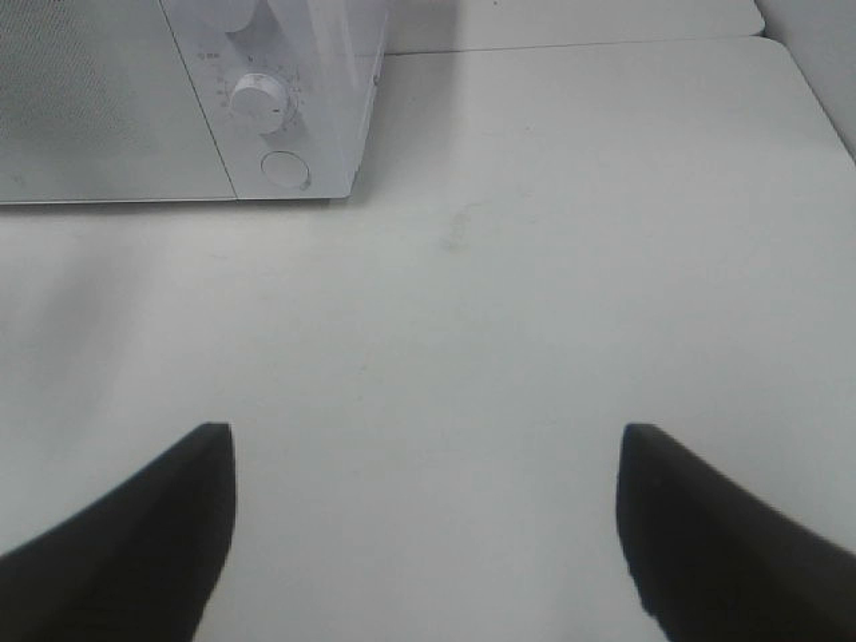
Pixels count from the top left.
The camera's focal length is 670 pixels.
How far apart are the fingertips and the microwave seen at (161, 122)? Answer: About 445 millimeters
